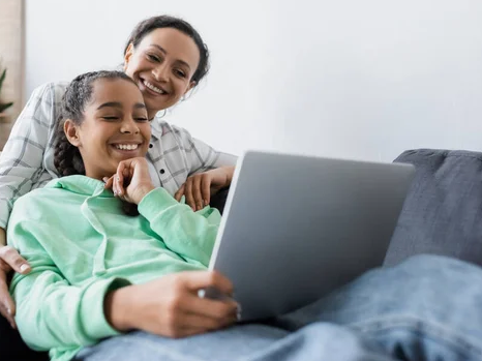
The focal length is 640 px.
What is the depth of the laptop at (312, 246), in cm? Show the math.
Edge pixels: (217, 235), (392, 235)
True size ≈ 24.2 cm
Size in the image = 392 − 217 = 175 px
Distance = focal length × true size / size in the image = 640 × 24.2 / 175 = 88.5 cm
